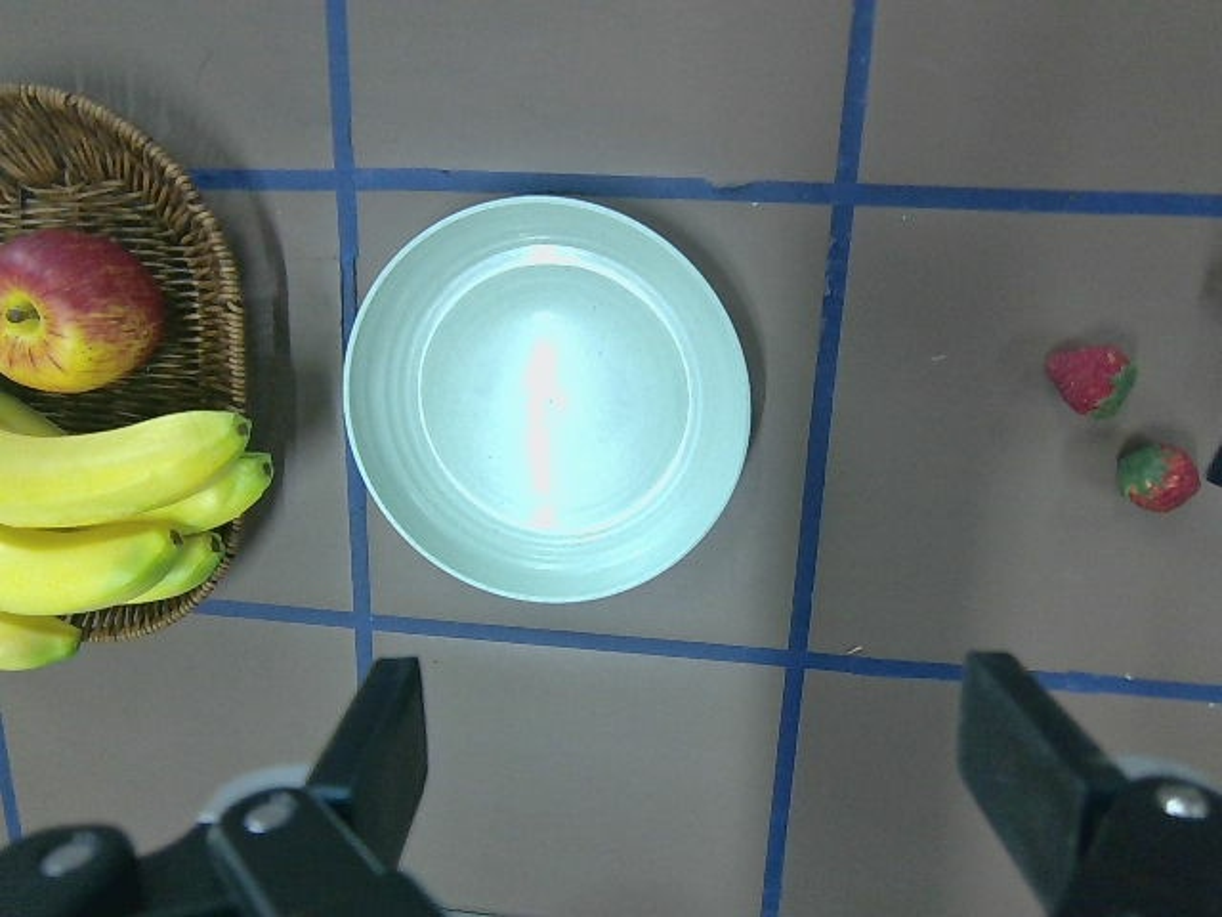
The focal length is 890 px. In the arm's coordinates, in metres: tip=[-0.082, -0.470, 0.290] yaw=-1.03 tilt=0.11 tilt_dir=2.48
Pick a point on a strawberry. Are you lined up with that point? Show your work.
Strawberry: at (1093, 377)
Spot straight below the gripper: (720, 398)
Gap right in the image ≈ 0.162 m
Gap up in the image ≈ 0.011 m
Image right, in the arm's axes = (cos(yaw), sin(yaw)) = (cos(-1.03), sin(-1.03)) = (0.515, -0.857)
Image up, in the arm's axes = (-sin(yaw), cos(yaw)) = (0.857, 0.515)
Move = gap right * image right + gap up * image up = 0.162 * (0.515, -0.857) + 0.011 * (0.857, 0.515) = (0.093, -0.133) m
Goal = tip + move = (-0.082, -0.470) + (0.093, -0.133) = (0.011, -0.603) m
Distance to move = sqrt(0.093^2 + (-0.133)^2) = 0.162 m
Lined up (within 0.02 m)? 0.162 >= 0.02, so no
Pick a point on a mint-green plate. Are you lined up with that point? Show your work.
Mint-green plate: at (548, 390)
Spot straight below the gripper: (720, 398)
Gap right in the image ≈ -0.085 m
Gap up in the image ≈ 0.002 m
Image right, in the arm's axes = (cos(yaw), sin(yaw)) = (cos(-1.03), sin(-1.03)) = (0.515, -0.857)
Image up, in the arm's axes = (-sin(yaw), cos(yaw)) = (0.857, 0.515)
Move = gap right * image right + gap up * image up = -0.085 * (0.515, -0.857) + 0.002 * (0.857, 0.515) = (-0.042, 0.074) m
Goal = tip + move = (-0.082, -0.470) + (-0.042, 0.074) = (-0.124, -0.396) m
Distance to move = sqrt((-0.042)^2 + 0.074^2) = 0.085 m
Lined up (within 0.02 m)? 0.085 >= 0.02, so no
